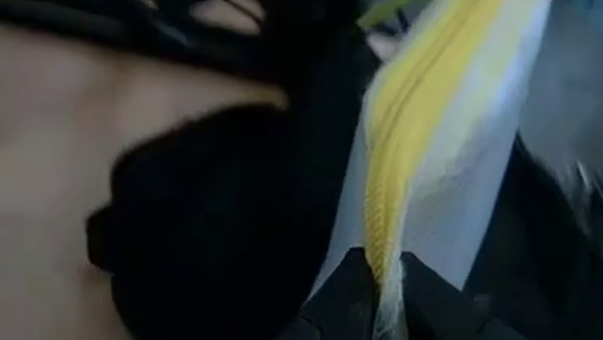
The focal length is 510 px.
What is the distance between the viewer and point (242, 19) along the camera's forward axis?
0.651 metres

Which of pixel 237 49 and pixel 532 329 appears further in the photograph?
pixel 237 49

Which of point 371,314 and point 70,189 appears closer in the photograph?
point 371,314

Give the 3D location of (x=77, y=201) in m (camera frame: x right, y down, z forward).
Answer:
(-0.184, 0.027, 0.427)

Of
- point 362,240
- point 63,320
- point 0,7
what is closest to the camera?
point 362,240

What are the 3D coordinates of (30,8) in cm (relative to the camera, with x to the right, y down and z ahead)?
(-27.7, -16.5, 53.6)

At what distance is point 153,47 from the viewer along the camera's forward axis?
57.8 cm

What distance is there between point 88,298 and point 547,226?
0.428 m

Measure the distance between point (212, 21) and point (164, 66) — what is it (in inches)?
3.47

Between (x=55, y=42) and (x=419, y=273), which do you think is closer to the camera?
(x=419, y=273)

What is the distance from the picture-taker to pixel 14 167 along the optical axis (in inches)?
16.80

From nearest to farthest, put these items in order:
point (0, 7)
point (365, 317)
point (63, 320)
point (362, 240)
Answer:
1. point (365, 317)
2. point (362, 240)
3. point (63, 320)
4. point (0, 7)

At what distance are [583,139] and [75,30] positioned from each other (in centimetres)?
311.8

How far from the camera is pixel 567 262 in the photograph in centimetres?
48.3

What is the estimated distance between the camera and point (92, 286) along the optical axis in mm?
384

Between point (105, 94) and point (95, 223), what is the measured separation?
0.181 metres

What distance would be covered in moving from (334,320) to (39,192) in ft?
1.348

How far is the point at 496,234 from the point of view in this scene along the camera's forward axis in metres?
0.486

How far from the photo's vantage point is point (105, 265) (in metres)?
0.384

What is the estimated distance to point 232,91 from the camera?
598mm

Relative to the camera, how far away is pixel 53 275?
37.9cm

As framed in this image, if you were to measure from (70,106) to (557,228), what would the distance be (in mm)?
492

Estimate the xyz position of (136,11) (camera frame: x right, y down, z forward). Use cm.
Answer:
(-16.8, -16.2, 53.3)
